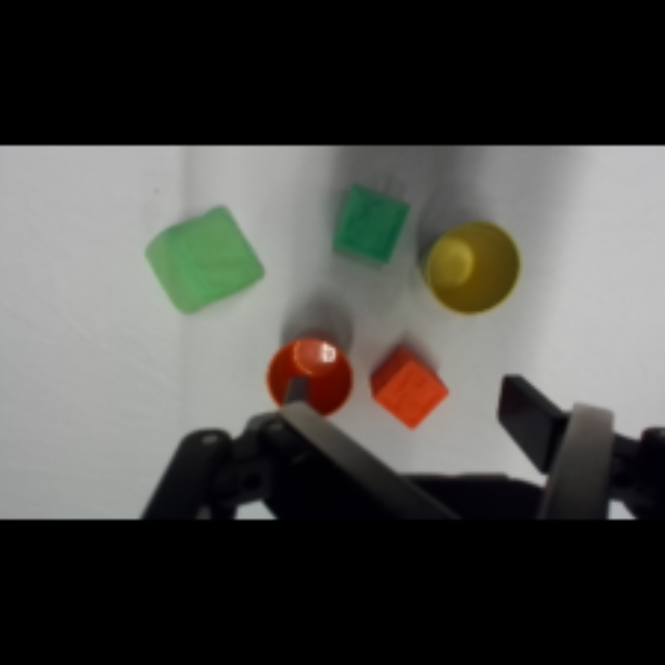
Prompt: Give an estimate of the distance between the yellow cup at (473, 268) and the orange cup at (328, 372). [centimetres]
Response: approximately 19.3 cm

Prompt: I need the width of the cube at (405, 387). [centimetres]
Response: approximately 6.7 cm

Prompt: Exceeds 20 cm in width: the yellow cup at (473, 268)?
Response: no

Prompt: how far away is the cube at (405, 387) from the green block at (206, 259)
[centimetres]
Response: approximately 23.4 cm

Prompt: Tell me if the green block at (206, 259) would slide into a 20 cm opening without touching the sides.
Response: yes

